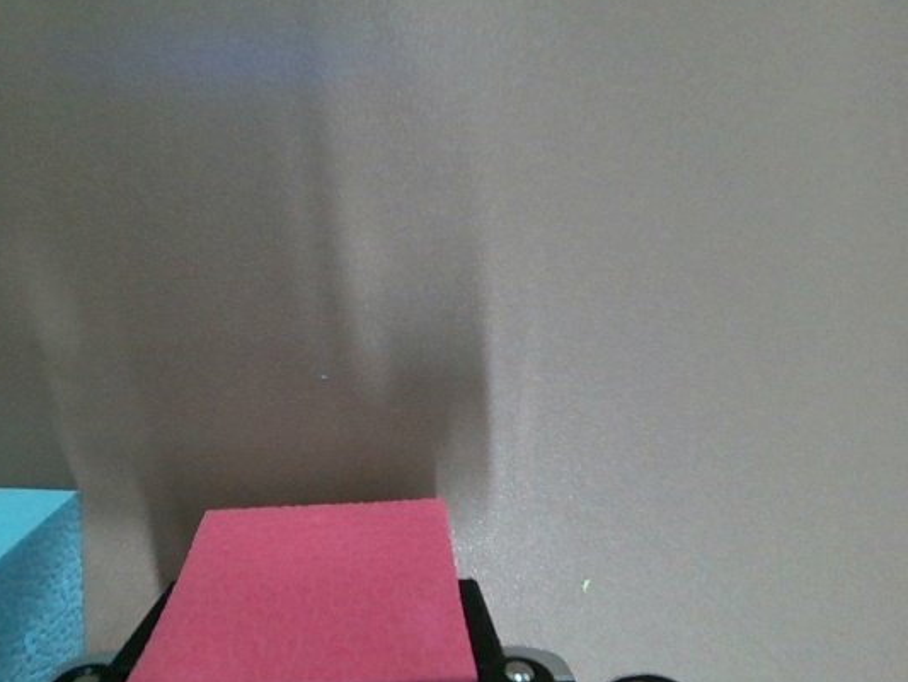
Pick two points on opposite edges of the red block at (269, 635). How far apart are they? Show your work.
Physical size ≈ 5.7 cm
Edges: (152, 635), (467, 635)
Apparent size = 467 - 152 = 315 px
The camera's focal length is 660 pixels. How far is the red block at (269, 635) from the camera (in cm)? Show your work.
Depth = focal length × physical size / apparent size = 660 × 5.7 / 315 = 11.9 cm
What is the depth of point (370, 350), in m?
0.170
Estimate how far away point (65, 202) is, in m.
0.162
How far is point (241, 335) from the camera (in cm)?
16.8
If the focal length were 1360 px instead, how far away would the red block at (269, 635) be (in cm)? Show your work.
Depth = focal length × physical size / apparent size = 1360 × 5.7 / 315 = 24.6 cm
